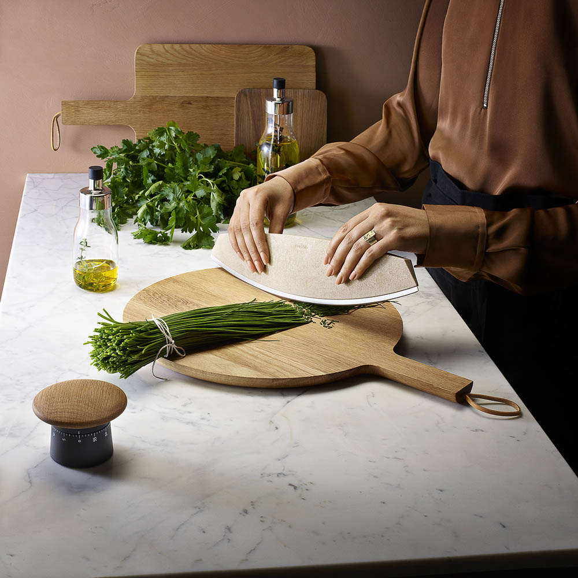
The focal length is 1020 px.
Between the kitchen timer and the shirt cuff near [455, 237], the one lying at greater depth is the shirt cuff.
The real-world width of the bunch of parsley near [174, 184] is close to 0.29 m.
The kitchen timer is roughly 0.11 m across.
A grasp on the shirt cuff near [455, 237] requires a jaw opening of about 0.09 m.
The kitchen timer near [80, 419] and the bunch of chives near [197, 330] are 0.30 m apart.
